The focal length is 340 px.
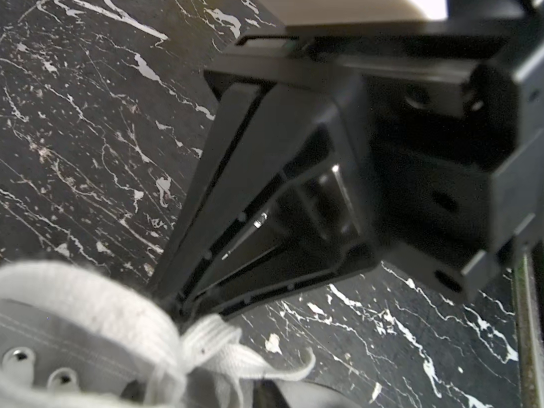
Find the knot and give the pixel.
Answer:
[186, 351]

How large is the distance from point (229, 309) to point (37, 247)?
0.106 metres

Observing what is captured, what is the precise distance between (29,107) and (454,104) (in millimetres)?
211

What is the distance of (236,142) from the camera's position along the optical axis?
10.2cm

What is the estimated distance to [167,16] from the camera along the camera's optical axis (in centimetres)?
28.8

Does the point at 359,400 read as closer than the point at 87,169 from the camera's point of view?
No

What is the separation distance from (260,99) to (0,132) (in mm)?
159

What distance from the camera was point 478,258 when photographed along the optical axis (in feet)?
0.330

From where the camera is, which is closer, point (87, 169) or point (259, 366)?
point (259, 366)

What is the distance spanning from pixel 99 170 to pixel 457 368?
270 millimetres

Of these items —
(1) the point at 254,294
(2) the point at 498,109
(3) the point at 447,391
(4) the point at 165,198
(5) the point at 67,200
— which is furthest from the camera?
(3) the point at 447,391

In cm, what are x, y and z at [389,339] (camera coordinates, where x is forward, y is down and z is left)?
(24.2, 8.4, -7.4)

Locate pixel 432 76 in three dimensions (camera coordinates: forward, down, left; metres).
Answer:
(0.083, -0.026, -0.034)

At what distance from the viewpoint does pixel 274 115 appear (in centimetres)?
9.4

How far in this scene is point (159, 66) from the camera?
25.2 cm

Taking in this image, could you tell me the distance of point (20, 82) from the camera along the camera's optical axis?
0.183m

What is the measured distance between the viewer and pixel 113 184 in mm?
185

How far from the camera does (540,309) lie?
0.349 m
